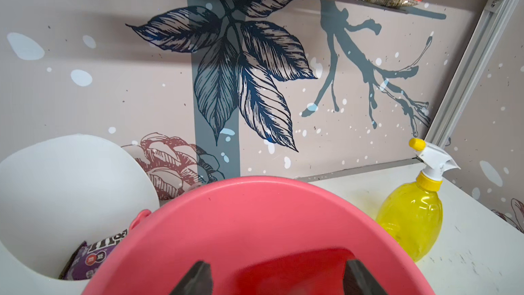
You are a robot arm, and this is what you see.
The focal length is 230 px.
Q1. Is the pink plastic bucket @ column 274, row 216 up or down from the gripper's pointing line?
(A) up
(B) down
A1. (B) down

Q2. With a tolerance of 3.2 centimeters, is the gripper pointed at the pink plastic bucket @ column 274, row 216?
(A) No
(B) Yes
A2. (A) No

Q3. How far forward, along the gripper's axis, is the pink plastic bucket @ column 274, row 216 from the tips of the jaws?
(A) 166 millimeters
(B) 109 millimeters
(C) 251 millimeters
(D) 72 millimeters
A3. (B) 109 millimeters

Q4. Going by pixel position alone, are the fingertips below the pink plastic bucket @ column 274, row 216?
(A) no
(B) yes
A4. (B) yes

